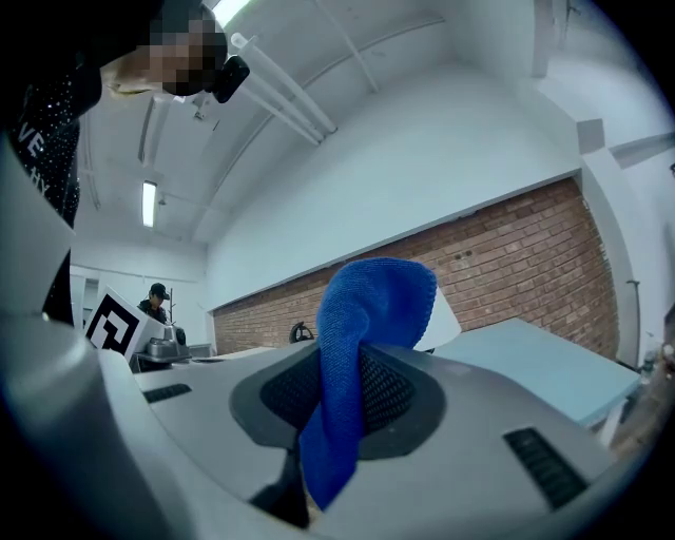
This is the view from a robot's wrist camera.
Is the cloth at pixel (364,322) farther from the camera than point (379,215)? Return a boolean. false
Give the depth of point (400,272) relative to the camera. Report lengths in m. 0.090
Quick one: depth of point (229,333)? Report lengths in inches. 98.3
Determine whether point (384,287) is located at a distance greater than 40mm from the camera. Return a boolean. true
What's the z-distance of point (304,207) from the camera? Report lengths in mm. 1483
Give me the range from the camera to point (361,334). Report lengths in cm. 8.1
